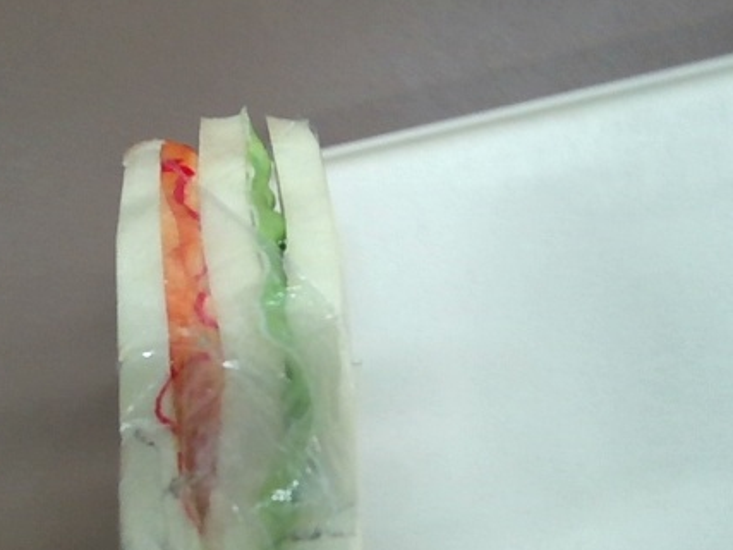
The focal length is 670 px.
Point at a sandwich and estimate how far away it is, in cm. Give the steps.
Location: (230, 418)
Opposite edges: (119, 419), (353, 417)
Apparent size = sqrt((353 - 119)^2 + (419 - 417)^2) = 234 px
True size: about 4.0 cm
Depth = focal length * true size / apparent size = 670 * 4.0 / 234 = 11.5 cm
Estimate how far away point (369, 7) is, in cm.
30.0
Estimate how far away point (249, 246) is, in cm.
12.7
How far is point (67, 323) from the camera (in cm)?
33.6
